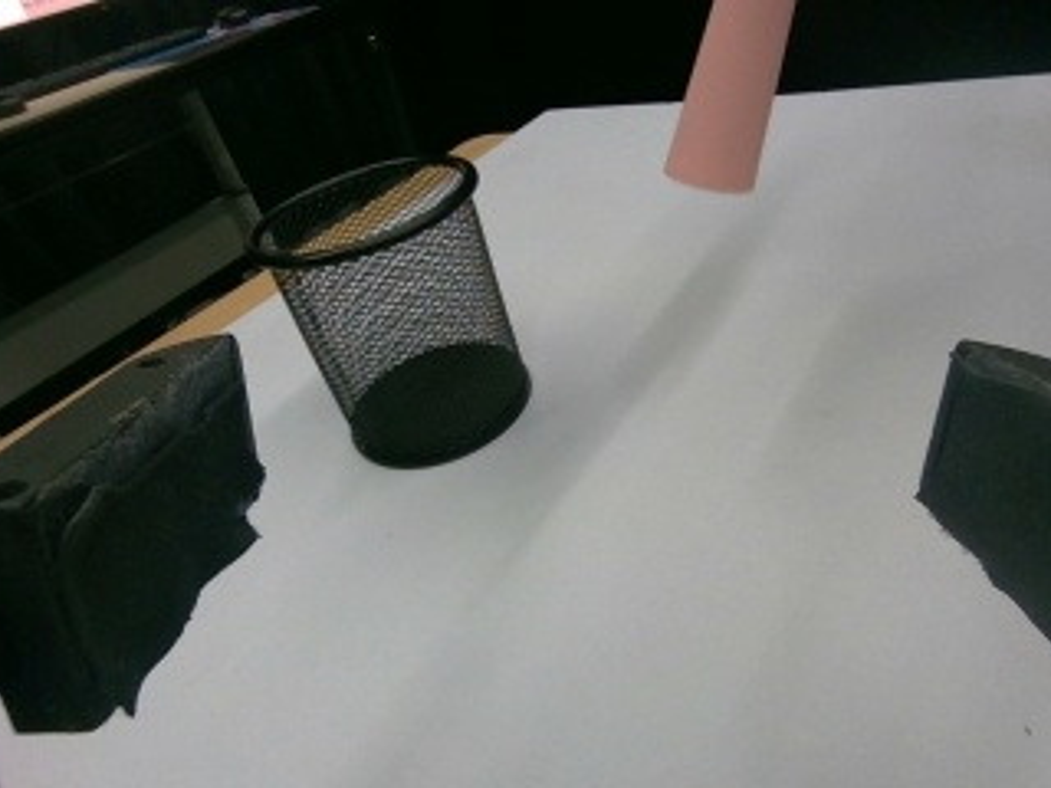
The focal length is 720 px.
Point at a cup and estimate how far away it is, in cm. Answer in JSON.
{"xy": [402, 313], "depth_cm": 25.7}
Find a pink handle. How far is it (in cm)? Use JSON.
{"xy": [730, 100], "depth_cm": 22.2}
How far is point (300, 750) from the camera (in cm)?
20.4
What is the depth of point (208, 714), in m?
0.223
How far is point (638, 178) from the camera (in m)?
0.490
